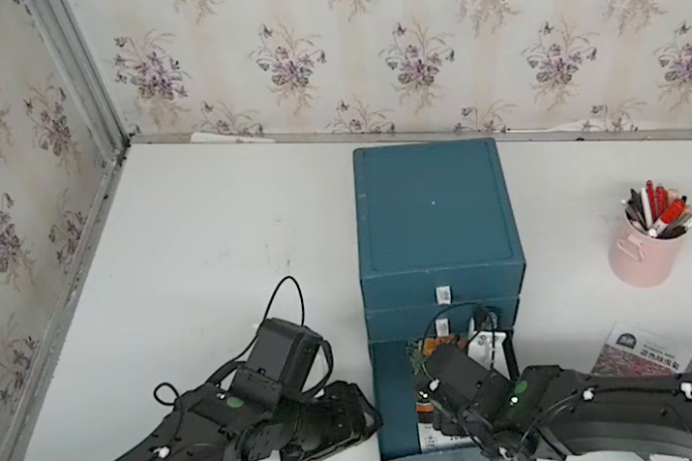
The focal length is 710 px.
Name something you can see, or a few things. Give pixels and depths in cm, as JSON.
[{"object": "red and black pens", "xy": [650, 207], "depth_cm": 100.1}, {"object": "pink pen cup", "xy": [643, 260], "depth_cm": 97.3}]
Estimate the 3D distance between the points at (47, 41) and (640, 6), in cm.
89.7
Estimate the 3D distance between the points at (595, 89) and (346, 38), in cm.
43.0
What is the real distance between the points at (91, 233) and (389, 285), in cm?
61.3
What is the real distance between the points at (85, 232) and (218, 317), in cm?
58.0
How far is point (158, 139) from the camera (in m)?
1.241
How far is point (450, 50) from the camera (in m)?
1.143
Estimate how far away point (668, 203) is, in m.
0.982
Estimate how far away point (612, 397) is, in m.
0.579
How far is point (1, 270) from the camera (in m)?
0.948
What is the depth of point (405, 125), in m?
1.248
